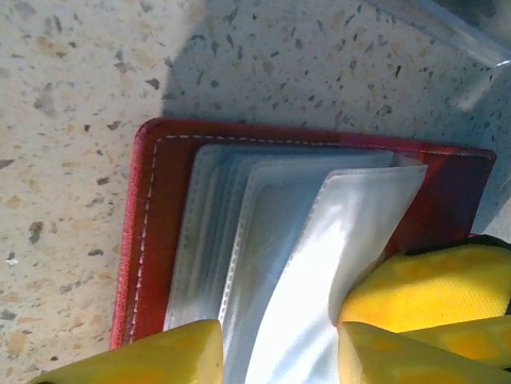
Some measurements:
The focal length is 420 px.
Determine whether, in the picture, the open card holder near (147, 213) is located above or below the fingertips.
Above
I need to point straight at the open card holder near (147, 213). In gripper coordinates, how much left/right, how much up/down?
Left by 2.8 cm; up by 2.9 cm
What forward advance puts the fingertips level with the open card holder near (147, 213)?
0.7 cm
